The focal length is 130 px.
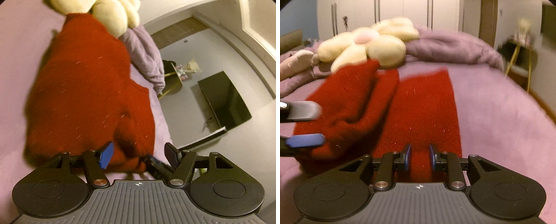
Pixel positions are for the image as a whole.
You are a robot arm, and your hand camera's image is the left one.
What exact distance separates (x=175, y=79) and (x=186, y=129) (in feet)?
2.90

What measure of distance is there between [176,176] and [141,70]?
0.62 metres

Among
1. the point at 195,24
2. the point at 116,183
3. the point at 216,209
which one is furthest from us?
the point at 195,24

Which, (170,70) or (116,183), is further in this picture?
(170,70)

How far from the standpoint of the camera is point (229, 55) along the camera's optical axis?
1.89m

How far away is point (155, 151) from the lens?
401mm

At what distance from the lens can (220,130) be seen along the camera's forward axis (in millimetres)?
1439

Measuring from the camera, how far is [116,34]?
0.41m

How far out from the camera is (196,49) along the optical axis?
2336mm

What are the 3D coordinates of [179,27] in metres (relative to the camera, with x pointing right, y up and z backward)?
(1.138, 2.349, -2.840)

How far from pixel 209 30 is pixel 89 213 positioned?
3.58 m

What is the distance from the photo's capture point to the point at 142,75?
0.64 metres

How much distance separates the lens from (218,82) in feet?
5.89

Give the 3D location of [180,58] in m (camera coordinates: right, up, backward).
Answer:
(0.897, 1.189, -2.476)

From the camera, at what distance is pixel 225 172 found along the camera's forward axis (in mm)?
60

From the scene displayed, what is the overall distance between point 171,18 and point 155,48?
10.991 feet

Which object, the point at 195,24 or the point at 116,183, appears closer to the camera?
the point at 116,183
